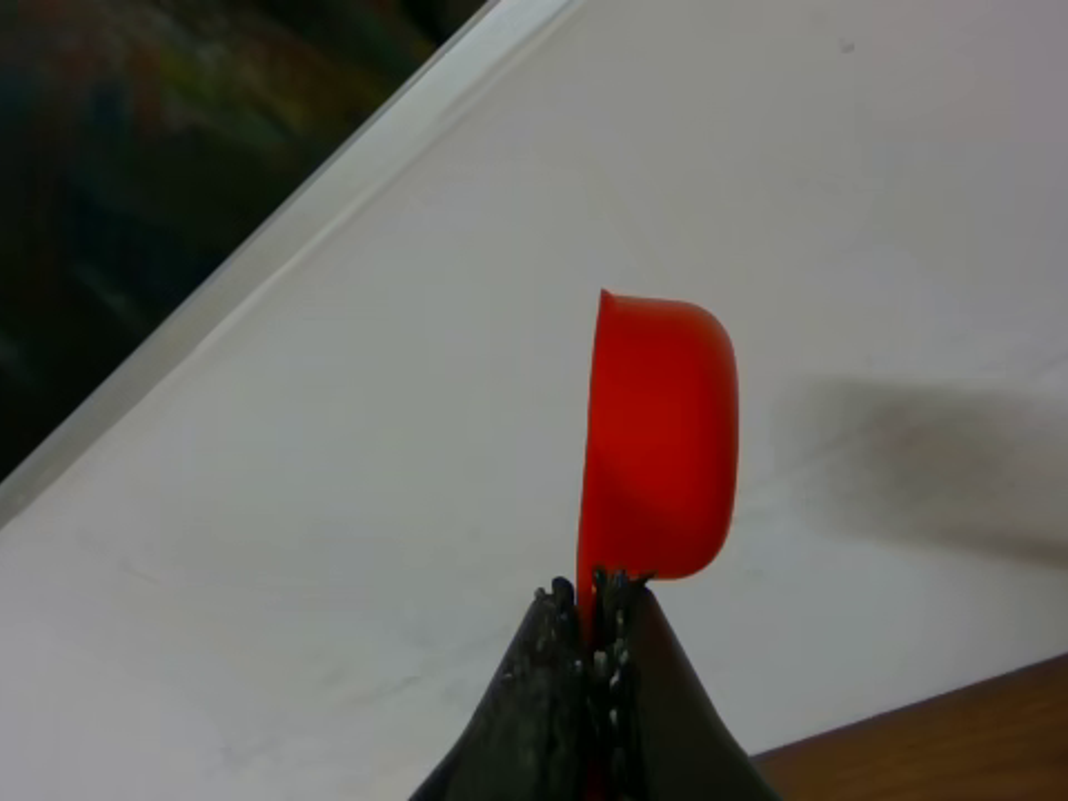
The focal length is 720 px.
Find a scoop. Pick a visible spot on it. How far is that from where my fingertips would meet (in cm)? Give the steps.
Where the fingertips would meet: pixel (578, 661), depth ≈ 9.5 cm
Scoop: pixel (659, 470), depth ≈ 10.5 cm
Ahead = object depth - fingertip depth = 10.5 - 9.5 = 1.0 cm
Right of the fingertips ≈ 1.2 cm
Down from the fingertips ≈ -2.4 cm
Straight-line distance = √(ahead² + right² + down²) = √(1.0² + 1.2² + (-2.4)²) = 2.9 cm
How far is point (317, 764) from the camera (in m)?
0.48
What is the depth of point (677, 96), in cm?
25.7
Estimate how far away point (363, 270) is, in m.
0.31
